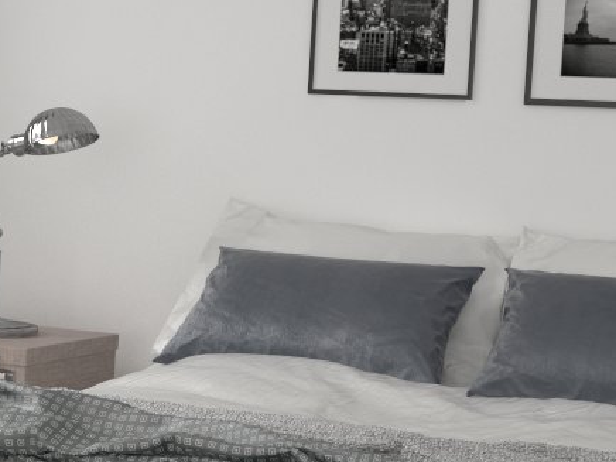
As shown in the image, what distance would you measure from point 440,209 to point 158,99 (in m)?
1.05

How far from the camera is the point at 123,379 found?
130 inches

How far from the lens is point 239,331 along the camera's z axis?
11.2 feet

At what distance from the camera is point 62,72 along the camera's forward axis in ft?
14.5

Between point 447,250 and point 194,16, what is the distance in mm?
1228

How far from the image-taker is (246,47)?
4.16 m

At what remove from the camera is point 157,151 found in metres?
4.28

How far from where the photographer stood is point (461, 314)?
3.54 m

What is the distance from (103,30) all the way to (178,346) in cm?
137

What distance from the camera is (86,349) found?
3.93m

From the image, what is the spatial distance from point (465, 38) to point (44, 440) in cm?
213

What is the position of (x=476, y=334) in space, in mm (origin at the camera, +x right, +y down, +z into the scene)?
(478, 292, 3517)

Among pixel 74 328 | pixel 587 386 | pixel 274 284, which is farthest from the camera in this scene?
pixel 74 328

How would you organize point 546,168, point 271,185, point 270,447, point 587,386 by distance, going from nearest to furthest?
point 270,447 < point 587,386 < point 546,168 < point 271,185

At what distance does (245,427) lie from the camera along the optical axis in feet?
7.42

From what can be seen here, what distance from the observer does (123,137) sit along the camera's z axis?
4328mm

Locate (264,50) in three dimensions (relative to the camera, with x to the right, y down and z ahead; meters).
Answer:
(-0.14, -0.59, 4.14)

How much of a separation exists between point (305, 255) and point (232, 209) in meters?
0.42

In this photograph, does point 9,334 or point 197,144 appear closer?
point 9,334

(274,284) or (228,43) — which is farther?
(228,43)

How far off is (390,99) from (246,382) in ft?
4.02

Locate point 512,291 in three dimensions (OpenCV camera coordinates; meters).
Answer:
(0.56, 0.17, 3.40)

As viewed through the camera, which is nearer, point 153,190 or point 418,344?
point 418,344
